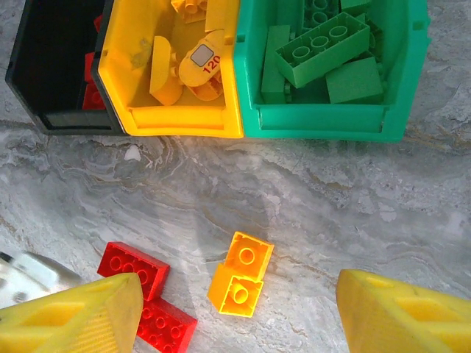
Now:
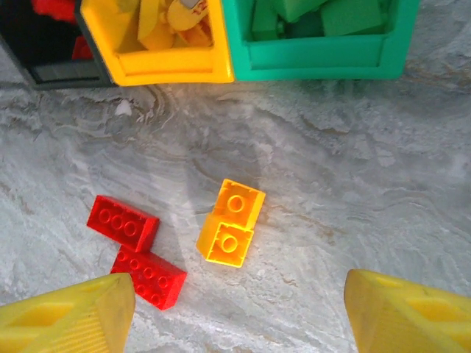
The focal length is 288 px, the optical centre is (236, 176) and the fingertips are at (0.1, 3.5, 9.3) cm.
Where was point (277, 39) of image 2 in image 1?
[285, 103]
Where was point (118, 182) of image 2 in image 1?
[128, 226]
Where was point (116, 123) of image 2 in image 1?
[125, 168]
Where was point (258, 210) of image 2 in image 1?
[267, 261]
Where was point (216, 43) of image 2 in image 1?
[227, 103]
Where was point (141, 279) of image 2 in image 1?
[153, 328]
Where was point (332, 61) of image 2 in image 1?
[337, 126]
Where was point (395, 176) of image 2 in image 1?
[397, 230]
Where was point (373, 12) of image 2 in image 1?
[374, 82]
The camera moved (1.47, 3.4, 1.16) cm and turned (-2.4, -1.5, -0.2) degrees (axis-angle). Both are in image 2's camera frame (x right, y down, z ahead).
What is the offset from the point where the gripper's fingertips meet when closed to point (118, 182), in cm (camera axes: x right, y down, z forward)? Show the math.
In image 1: (128, 226)
Lens distortion: small
Without the rotation = (128, 226) rotated by (2.4, 1.5, 0.2) degrees = (137, 213)
Disparity in y = 213 - 182 = 31 px
Pixels from centre = 213 - 176 = 37 px
Depth = (focal length * move down - pixels from centre * move ahead) / disparity = (288 * 3.4 - 37 * 1.16) / 31 = (979.2 - 42.92) / 31 = 936.28 / 31 = 30.2 cm
Right of the camera = (x - centre x) * depth / focal length = (118 - 236) * 30.2 / 288 = -12.4 cm
Down from the camera = (y - centre y) * depth / focal length = (182 - 176) * 30.2 / 288 = 0.6 cm
From the fingertips = (right, down, depth) - fingertips = (-12.4, 0.6, 30.2) - (0.1, 3.5, 9.3) = (-12.5, -2.9, 20.9) cm
Between the fingers? no
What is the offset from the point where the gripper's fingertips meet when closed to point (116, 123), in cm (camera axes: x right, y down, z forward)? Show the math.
In image 1: (125, 168)
Lens distortion: small
Without the rotation = (125, 168) rotated by (2.4, 1.5, 0.2) degrees = (133, 156)
Disparity in y = 156 - 123 = 33 px
Pixels from centre = 156 - 176 = -20 px
Depth = (focal length * move down - pixels from centre * move ahead) / disparity = (288 * 3.4 - (-20) * 1.16) / 33 = (979.2 - (-23.2)) / 33 = 1002.4 / 33 = 30.4 cm
Right of the camera = (x - centre x) * depth / focal length = (116 - 236) * 30.4 / 288 = -12.7 cm
Down from the camera = (y - centre y) * depth / focal length = (123 - 176) * 30.4 / 288 = -5.6 cm
From the fingertips = (right, down, depth) - fingertips = (-12.7, -5.6, 30.4) - (0.1, 3.5, 9.3) = (-12.8, -9.1, 21.1) cm
Between the fingers? no
